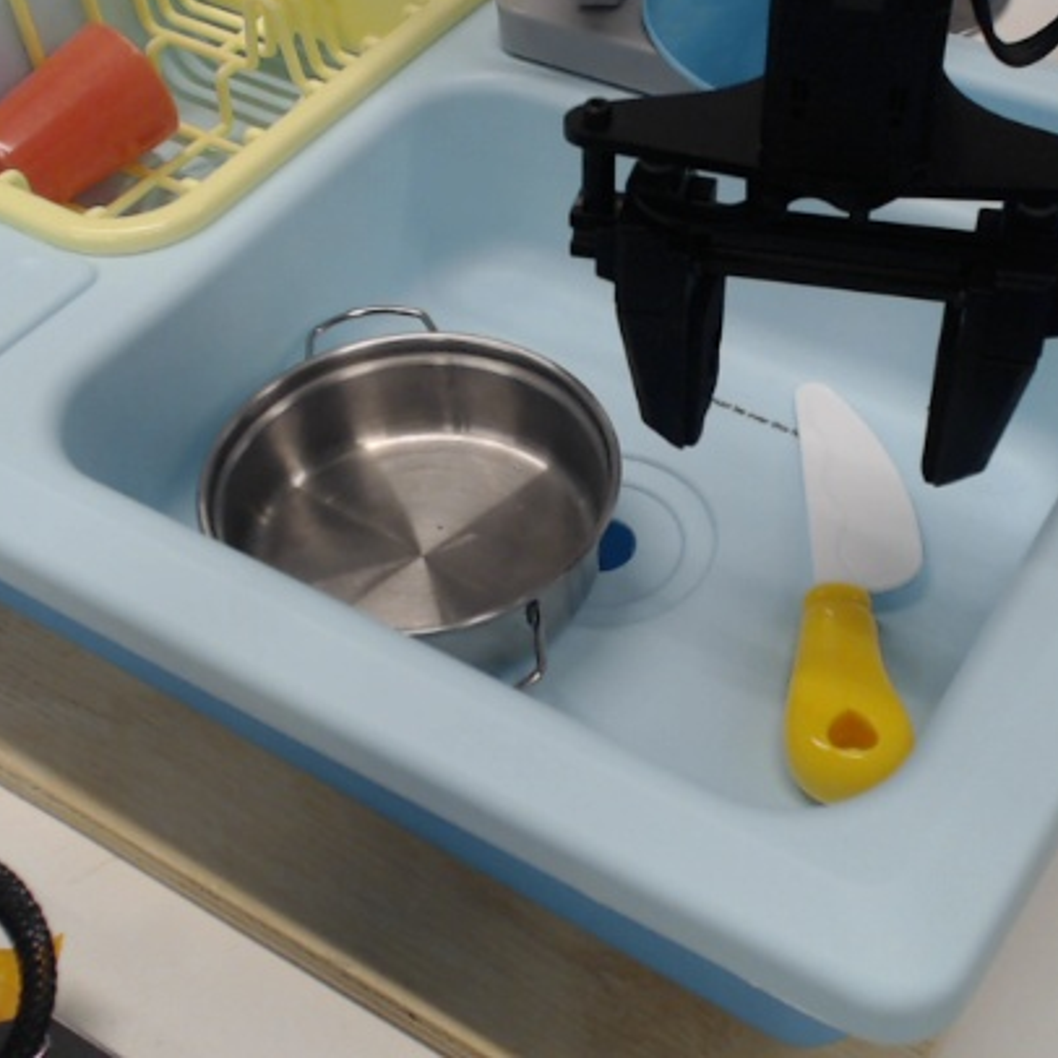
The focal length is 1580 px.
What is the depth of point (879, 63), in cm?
25.6
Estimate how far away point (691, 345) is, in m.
0.302
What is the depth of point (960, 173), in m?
0.270
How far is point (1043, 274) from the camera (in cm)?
27.2
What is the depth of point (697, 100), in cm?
29.1
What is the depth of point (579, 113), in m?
0.288
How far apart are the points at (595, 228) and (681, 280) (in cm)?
2.1
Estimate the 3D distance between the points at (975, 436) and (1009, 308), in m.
0.030
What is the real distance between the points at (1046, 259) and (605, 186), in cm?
8.0
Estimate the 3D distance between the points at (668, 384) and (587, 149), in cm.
4.8
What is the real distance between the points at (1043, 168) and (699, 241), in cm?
6.2
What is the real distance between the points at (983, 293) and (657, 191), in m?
0.061
